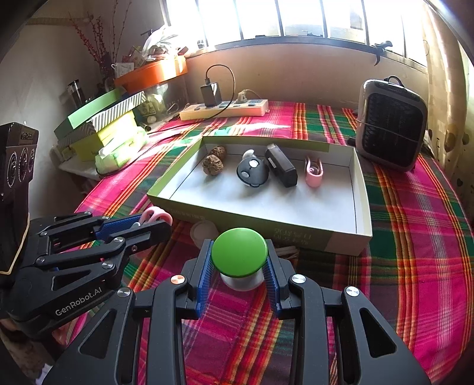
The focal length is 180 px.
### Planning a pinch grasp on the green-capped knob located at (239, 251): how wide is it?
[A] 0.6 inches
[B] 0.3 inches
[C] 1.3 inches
C

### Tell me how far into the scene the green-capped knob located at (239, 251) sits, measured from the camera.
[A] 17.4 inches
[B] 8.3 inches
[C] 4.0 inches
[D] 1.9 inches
C

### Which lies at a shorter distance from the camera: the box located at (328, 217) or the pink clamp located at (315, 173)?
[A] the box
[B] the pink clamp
A

